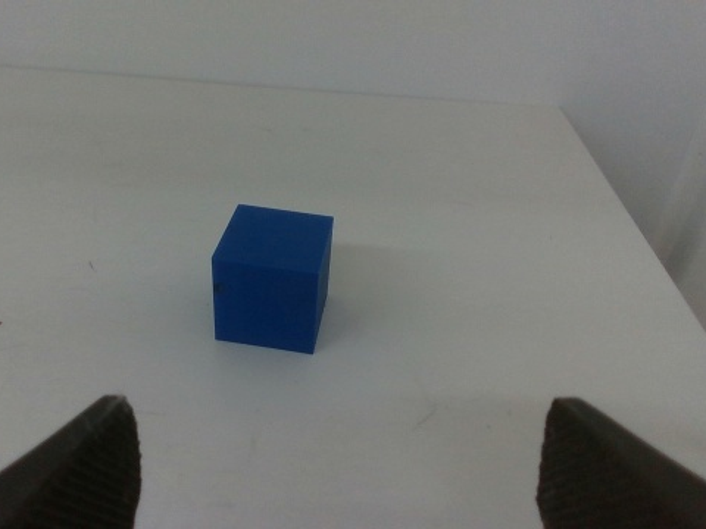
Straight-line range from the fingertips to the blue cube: 184 millimetres.
